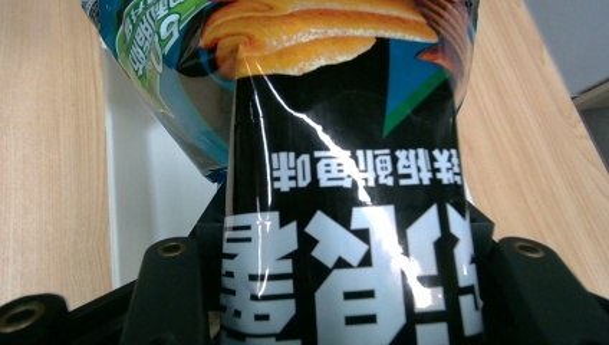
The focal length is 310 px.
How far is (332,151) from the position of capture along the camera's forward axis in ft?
0.21

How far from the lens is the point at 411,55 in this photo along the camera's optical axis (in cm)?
6.7

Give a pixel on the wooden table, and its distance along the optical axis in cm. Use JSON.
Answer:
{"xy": [49, 144], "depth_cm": 21.2}

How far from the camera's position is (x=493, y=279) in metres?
0.07

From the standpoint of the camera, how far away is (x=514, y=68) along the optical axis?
354mm

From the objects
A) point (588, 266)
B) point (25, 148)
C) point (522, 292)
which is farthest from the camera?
point (588, 266)

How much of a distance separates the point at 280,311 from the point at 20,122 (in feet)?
0.82

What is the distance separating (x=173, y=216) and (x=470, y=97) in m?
0.31

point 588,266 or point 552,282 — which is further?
point 588,266

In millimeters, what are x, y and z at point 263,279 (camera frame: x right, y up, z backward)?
(-8, -21, -61)

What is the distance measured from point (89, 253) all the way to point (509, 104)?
0.40m

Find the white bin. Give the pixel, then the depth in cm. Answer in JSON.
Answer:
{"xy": [154, 187], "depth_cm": 21.9}

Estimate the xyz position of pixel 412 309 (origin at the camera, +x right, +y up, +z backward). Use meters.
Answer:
(0.021, -0.027, -0.060)

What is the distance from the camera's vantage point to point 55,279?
18.9 centimetres

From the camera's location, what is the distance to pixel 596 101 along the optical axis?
1.15 m

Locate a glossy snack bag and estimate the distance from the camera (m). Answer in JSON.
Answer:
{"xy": [345, 144], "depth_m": 0.064}

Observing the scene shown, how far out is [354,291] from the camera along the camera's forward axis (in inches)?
2.36

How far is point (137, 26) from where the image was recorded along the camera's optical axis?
0.266ft

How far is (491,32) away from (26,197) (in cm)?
46.7
